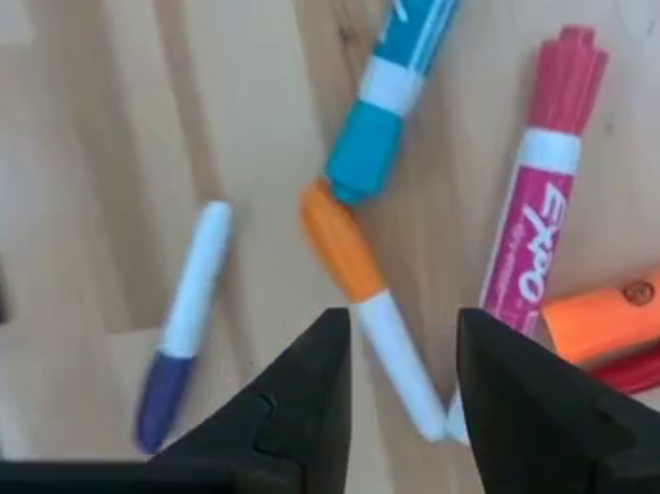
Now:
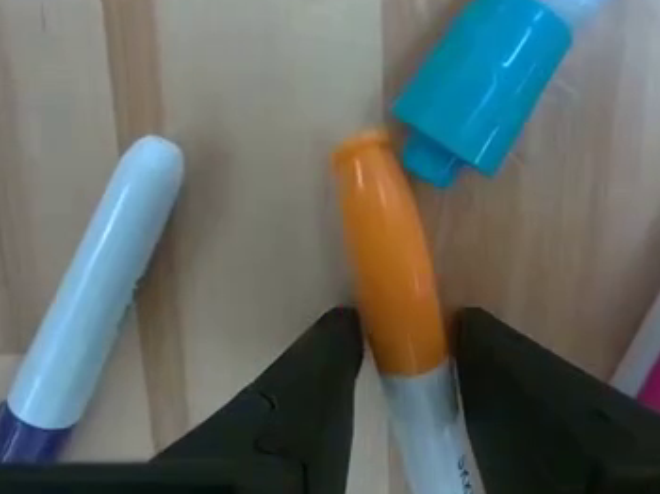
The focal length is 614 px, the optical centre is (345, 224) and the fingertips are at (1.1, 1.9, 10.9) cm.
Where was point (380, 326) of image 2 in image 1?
[340, 280]
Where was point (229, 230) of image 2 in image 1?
[259, 243]
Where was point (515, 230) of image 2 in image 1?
[412, 218]
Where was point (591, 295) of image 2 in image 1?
[464, 248]
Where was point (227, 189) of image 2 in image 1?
[254, 224]
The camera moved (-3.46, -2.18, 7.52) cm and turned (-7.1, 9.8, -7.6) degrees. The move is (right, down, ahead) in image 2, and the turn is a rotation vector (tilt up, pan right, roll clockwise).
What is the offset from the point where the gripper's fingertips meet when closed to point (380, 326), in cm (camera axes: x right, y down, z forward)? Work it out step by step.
Match in image 1: (340, 280)
Lens distortion: small
Without the rotation = (340, 280) rotated by (7.1, -9.8, 7.6) degrees = (232, 196)
Shift in x = 232 − 380 = -148 px
Pixels from centre = 232 − 345 = -113 px
Depth = (focal length × move right − pixels from centre × move ahead) ÷ shift = (614 × (-3.46) − (-113) × 7.52) ÷ (-148) = (-2124.44 − (-849.76)) ÷ (-148) = -1274.68 ÷ (-148) = 8.6 cm
Right of the camera = (x − centre x) × depth ÷ focal length = (380 − 345) × 8.6 ÷ 614 = 0.5 cm
Down from the camera = (y − centre y) × depth ÷ focal length = (326 − 224) × 8.6 ÷ 614 = 1.4 cm
Offset = (right, down, depth) − fingertips = (0.5, 1.4, 8.6) − (1.1, 1.9, 10.9) = (-0.6, -0.5, -2.3) cm
If I closed now, would that point be between the fingertips? maybe
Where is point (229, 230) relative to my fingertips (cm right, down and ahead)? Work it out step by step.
Match in image 1: (259, 243)
Lens distortion: small
Without the rotation = (259, 243) rotated by (7.1, -9.8, 7.6) degrees = (151, 147)
Shift in y = 147 − 230 = -83 px
Pixels from centre = 147 − 224 = -77 px
Depth = (focal length × move down − pixels from centre × move ahead) ÷ shift = (614 × (-2.18) − (-77) × 7.52) ÷ (-83) = (-1338.52 − (-579.04)) ÷ (-83) = -759.48 ÷ (-83) = 9.2 cm
Right of the camera = (x − centre x) × depth ÷ focal length = (229 − 345) × 9.2 ÷ 614 = -1.7 cm
Down from the camera = (y − centre y) × depth ÷ focal length = (230 − 224) × 9.2 ÷ 614 = 0.1 cm
Offset = (right, down, depth) − fingertips = (-1.7, 0.1, 9.2) − (1.1, 1.9, 10.9) = (-2.8, -1.8, -1.7) cm
If I closed now, would that point be between the fingertips? no
